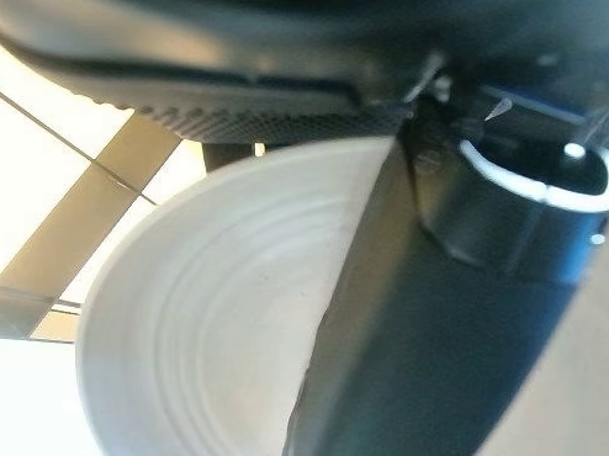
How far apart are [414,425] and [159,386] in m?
0.110

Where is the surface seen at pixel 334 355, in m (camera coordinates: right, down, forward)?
(0.006, 0.025, 0.071)

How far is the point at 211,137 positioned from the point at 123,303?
77 mm

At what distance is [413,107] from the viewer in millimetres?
64

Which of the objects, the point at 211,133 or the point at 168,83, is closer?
the point at 168,83

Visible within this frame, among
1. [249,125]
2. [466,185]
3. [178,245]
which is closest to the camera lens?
[466,185]

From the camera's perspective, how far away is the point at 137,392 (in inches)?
5.57

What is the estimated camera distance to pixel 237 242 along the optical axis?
0.383 ft

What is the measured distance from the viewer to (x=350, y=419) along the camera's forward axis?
7.0 cm

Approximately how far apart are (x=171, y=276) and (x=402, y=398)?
0.087 meters

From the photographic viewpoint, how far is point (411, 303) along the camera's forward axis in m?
0.059

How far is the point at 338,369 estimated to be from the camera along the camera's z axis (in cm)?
7.0

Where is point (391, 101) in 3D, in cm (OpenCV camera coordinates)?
(1.5, -2.1, 6.5)

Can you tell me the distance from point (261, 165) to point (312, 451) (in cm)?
6.5

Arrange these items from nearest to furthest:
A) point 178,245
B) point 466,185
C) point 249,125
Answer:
point 466,185, point 249,125, point 178,245

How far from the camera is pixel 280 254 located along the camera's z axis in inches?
4.74

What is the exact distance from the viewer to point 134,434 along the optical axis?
0.469ft

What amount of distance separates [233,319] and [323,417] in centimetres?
7.5

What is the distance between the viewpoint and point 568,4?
0.042 meters

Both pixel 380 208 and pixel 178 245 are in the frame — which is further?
pixel 178 245

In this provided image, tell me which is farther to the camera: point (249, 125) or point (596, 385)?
point (596, 385)

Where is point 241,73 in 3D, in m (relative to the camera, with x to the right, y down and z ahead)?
(-0.010, -0.023, 0.060)

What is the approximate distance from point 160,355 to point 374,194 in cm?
11.2
